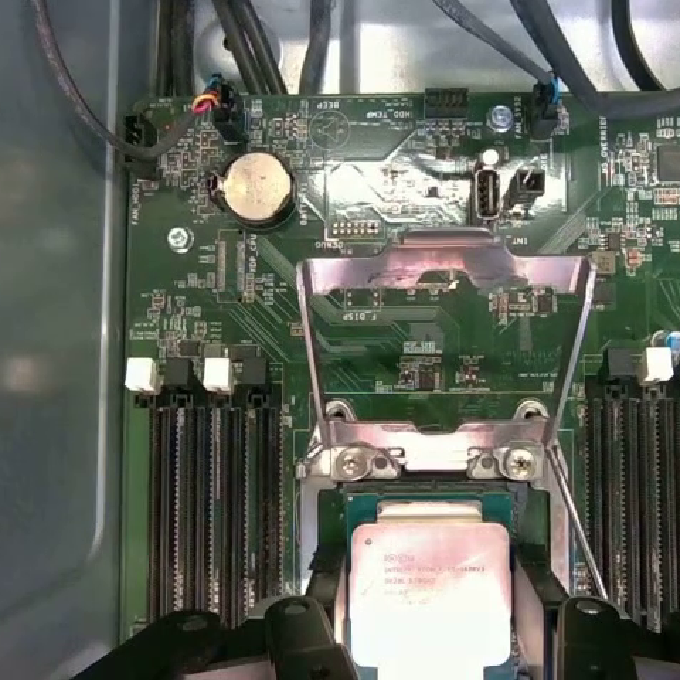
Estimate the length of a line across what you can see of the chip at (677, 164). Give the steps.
True size ≈ 1.1 cm
Endpoints: (677, 145), (677, 182)
Size in pixels = 182 - 145 = 37 px
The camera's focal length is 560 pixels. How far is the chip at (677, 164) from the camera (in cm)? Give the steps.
Depth = focal length · true size / size in pixels = 560 · 1.1 / 37 = 16.6 cm
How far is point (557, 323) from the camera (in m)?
0.162
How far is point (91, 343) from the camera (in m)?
0.151
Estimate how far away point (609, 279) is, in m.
0.163
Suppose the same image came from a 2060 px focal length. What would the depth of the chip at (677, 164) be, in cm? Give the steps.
Depth = focal length · true size / size in pixels = 2060 · 1.1 / 37 = 61.2 cm
